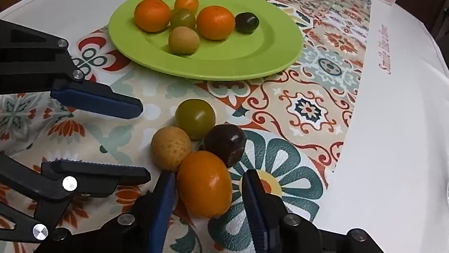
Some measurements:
Operator: Sorting objects by depth in ascending order, with depth measured from the camera, which comes first, the large orange located at (214, 21) or the green tomato located at (195, 116)?
Robot: the green tomato
Operator: If you spun the picture half a turn, which of the green tomato located at (195, 116) or the large orange located at (214, 21) would sit lower in the frame?
Robot: the large orange
Operator: Suppose a person claims the green tomato located at (195, 116) is farther from the lens than the large orange located at (214, 21). Is that person wrong or right?
Robot: wrong
